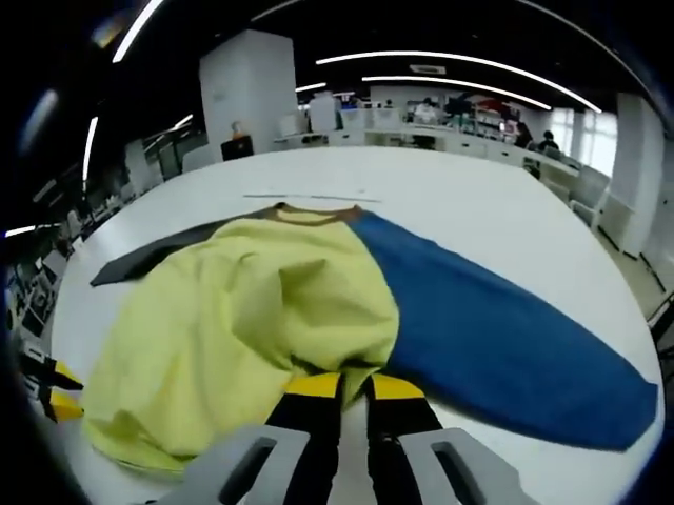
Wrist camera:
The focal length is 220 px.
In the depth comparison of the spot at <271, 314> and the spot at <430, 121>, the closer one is the spot at <271, 314>.
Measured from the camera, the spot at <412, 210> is 28.8 cm away.
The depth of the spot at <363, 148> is 74.1 cm.
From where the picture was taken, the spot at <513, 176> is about 48.6 cm away.
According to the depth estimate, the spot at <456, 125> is 369.4 cm from the camera.
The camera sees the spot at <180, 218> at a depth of 38.1 cm.
